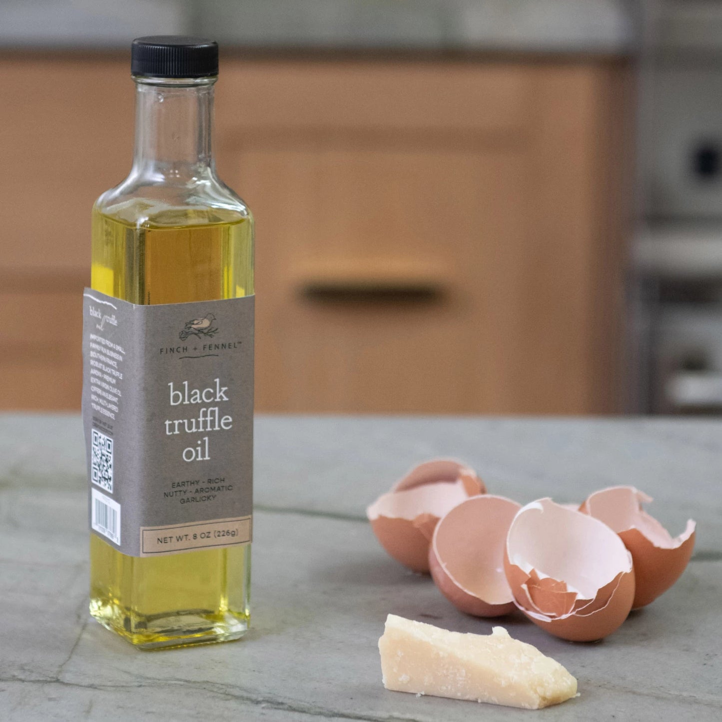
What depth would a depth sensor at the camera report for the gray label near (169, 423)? Around 58.8 cm.
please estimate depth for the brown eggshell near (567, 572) Around 62.2 cm.
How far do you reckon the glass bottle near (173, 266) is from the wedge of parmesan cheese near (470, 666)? Around 16.4 cm.
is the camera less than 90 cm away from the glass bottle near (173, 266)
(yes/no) Yes.
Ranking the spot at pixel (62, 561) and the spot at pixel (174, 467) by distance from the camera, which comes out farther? The spot at pixel (62, 561).
